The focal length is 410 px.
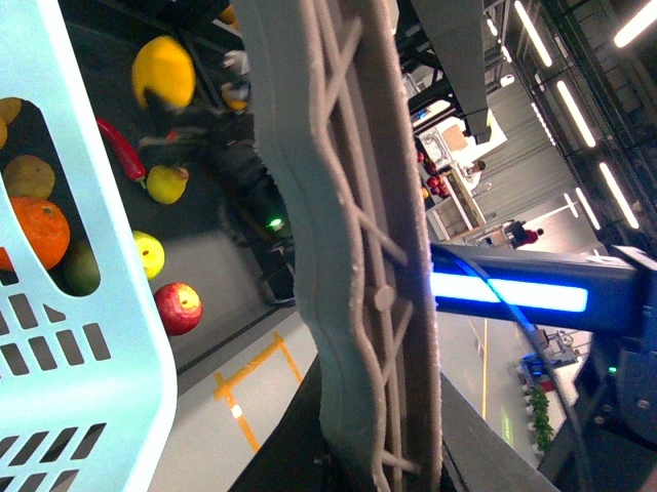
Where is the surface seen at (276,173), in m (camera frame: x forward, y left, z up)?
(0.066, 0.008, 0.012)

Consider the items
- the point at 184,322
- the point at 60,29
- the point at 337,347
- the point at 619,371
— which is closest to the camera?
the point at 337,347

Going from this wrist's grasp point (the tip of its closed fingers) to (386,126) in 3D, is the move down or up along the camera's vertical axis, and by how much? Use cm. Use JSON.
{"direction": "up", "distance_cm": 4.1}

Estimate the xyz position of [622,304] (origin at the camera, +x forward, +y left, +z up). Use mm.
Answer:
(272, -198, -37)

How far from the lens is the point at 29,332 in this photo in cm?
22.9

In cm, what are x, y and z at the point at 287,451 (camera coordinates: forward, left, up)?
(6.2, 0.6, -3.1)

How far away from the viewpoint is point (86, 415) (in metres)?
0.222

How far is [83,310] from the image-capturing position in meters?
0.225

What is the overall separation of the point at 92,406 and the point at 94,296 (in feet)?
0.205

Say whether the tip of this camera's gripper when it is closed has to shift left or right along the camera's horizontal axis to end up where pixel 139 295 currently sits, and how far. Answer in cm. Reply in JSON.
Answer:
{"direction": "left", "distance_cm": 11.1}

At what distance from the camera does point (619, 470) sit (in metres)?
0.278

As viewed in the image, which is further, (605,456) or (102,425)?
(605,456)

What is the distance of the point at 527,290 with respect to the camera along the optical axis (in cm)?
28.3

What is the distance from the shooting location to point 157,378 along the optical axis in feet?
0.757

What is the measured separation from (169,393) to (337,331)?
0.658 feet

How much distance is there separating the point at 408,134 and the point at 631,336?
0.968 ft

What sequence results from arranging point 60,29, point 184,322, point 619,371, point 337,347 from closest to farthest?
point 337,347, point 60,29, point 619,371, point 184,322

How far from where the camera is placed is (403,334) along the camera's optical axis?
0.068 meters

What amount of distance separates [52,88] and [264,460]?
210mm

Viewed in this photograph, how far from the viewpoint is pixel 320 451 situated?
6.2 cm

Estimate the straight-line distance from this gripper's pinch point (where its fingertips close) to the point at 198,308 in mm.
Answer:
592

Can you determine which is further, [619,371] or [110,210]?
[619,371]

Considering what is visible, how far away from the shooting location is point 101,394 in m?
0.231

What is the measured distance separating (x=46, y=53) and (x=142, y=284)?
12.0 centimetres

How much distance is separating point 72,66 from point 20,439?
0.635ft

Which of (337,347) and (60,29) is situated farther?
(60,29)

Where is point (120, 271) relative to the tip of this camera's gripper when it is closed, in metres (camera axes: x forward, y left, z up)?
(0.114, 0.119, 0.010)
